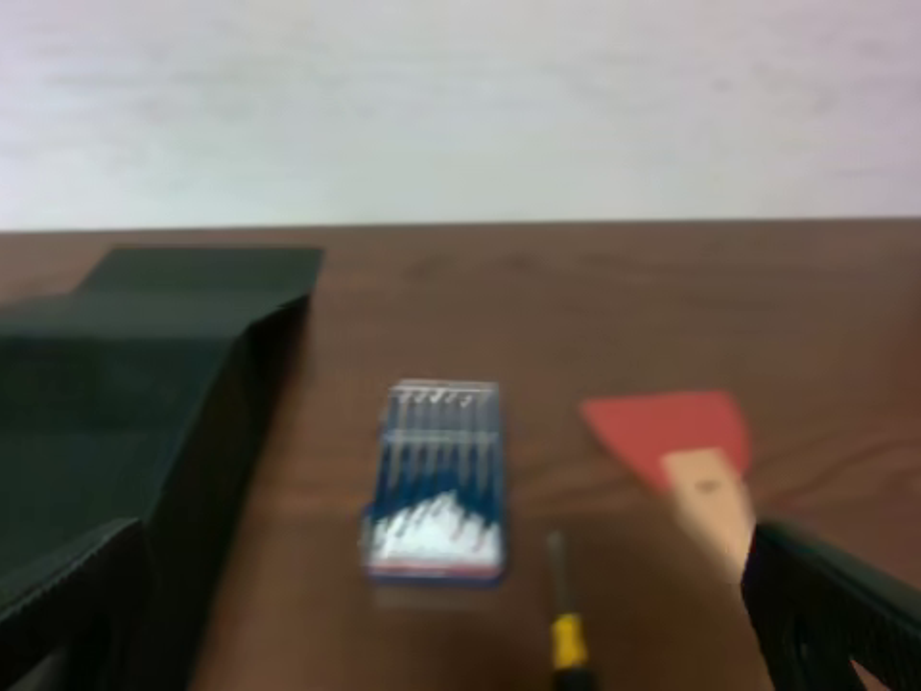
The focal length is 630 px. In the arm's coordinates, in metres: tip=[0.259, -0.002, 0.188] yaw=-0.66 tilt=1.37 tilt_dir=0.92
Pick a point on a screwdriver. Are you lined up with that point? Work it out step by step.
Screwdriver: pixel (570, 663)
Where the gripper would land if lowered straight down: below the image
Offset right in the image ≈ 0.051 m
Offset up in the image ≈ 0.081 m
Image right, in the arm's axes = (cos(yaw), sin(yaw)) = (cos(-0.66), sin(-0.66)) = (0.790, -0.613)
Image up, in the arm's axes = (-sin(yaw), cos(yaw)) = (0.613, 0.790)
Move = offset right * image right + offset up * image up = 0.051 * (0.790, -0.613) + 0.081 * (0.613, 0.790) = (0.090, 0.033) m
New position = tip + move = (0.259, -0.002) + (0.090, 0.033) = (0.349, 0.031) m
Length of the move = sqrt(0.090^2 + 0.033^2) = 0.096 m
Lined up (within 0.02 m)? 0.096 >= 0.02, so no
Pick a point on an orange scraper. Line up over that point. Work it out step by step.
Orange scraper: pixel (672, 432)
Where the gripper would land if lowered straight down: below the image
Offset right in the image ≈ 0.132 m
Offset up in the image ≈ 0.216 m
Image right, in the arm's axes = (cos(yaw), sin(yaw)) = (cos(-0.66), sin(-0.66)) = (0.790, -0.613)
Image up, in the arm's axes = (-sin(yaw), cos(yaw)) = (0.613, 0.790)
Move = offset right * image right + offset up * image up = 0.132 * (0.790, -0.613) + 0.216 * (0.613, 0.790) = (0.237, 0.090) m
New position = tip + move = (0.259, -0.002) + (0.237, 0.090) = (0.496, 0.088) m
Length of the move = sqrt(0.237^2 + 0.090^2) = 0.254 m
Already lined up (within 0.02 m)? 0.254 >= 0.02, so no
